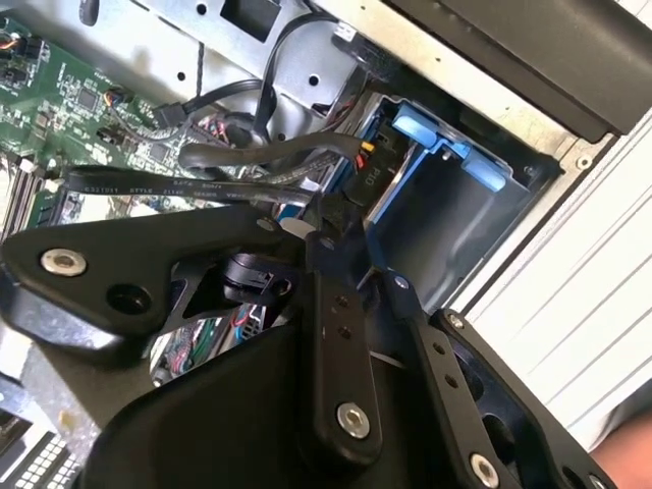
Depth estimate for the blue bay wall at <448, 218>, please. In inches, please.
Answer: 8.5 inches
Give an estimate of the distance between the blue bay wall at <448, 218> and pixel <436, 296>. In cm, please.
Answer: 5.2 centimeters
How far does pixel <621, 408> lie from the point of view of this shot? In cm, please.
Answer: 58.3 centimeters
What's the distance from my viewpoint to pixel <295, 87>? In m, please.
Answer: 0.198 meters
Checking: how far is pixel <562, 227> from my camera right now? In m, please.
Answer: 0.319 meters
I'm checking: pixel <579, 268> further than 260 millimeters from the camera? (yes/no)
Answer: Yes
